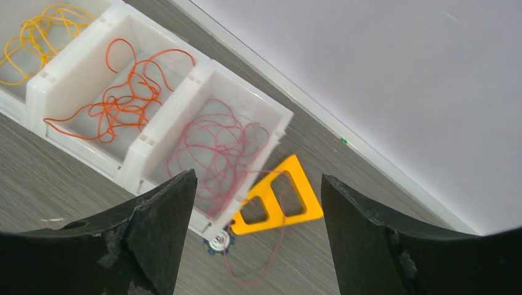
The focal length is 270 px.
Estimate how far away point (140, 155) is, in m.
0.278
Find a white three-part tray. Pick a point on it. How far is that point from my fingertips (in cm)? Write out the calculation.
Where the fingertips would meet: pixel (256, 178), depth ≈ 14.9 cm
White three-part tray: pixel (68, 86), depth ≈ 29.2 cm
Ahead = object depth - fingertip depth = 29.2 - 14.9 = 14.3 cm
Right of the fingertips ≈ -21.3 cm
Down from the fingertips ≈ -8.6 cm
Total distance = √(ahead² + right² + down²) = √(14.3² + (-21.3)² + (-8.6)²) = 27.1 cm
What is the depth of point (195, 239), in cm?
34.1
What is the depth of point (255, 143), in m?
0.386
